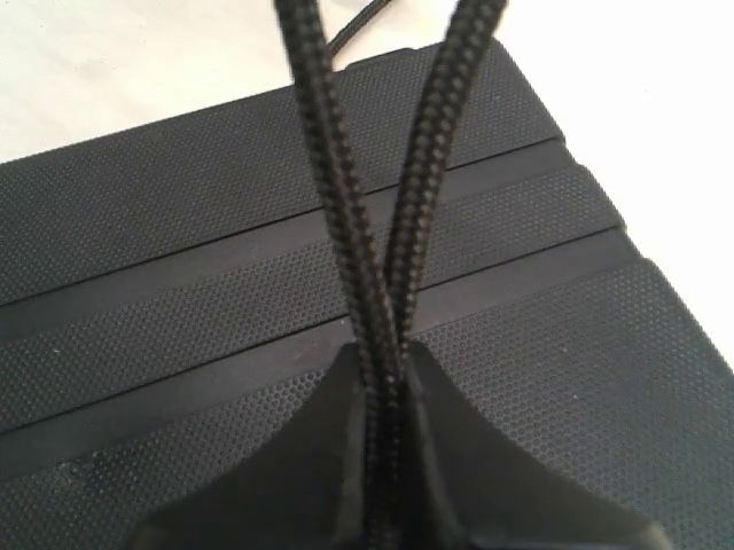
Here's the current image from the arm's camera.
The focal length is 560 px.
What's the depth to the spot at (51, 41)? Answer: 11.5 inches
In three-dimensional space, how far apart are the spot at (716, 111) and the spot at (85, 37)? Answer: 12.4 inches
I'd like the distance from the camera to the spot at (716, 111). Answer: 10.7 inches
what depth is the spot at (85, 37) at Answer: 11.5 inches
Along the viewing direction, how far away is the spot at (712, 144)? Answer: 10.3 inches
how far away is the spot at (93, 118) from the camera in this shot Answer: 10.5 inches
